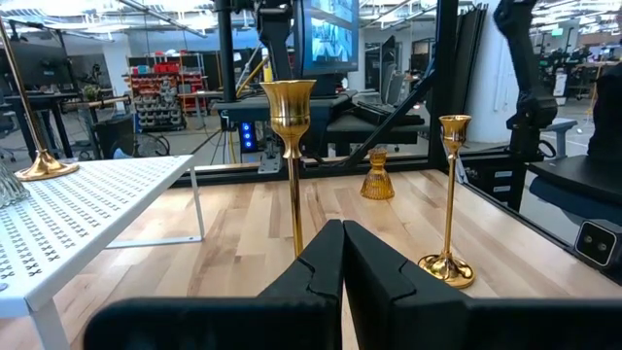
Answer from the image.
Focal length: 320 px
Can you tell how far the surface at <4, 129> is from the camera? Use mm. 3408 millimeters or so.
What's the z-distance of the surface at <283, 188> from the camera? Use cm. 72.8 centimeters or so.
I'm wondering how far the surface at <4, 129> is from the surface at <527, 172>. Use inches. My estimate is 186.9 inches.
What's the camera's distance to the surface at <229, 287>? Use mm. Looks like 407 millimeters.
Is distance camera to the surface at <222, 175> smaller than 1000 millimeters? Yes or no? yes
